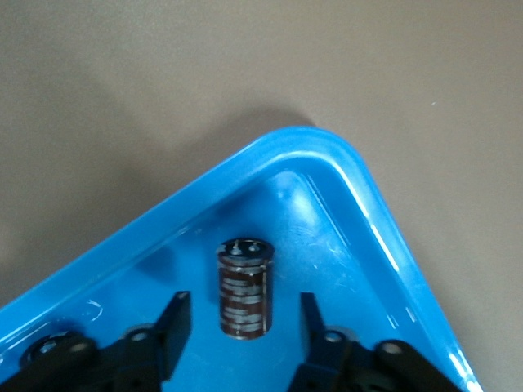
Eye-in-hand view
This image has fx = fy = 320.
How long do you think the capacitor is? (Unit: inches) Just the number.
2.0
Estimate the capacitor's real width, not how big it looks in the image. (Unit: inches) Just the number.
1.0
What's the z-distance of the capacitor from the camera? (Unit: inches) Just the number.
5.8
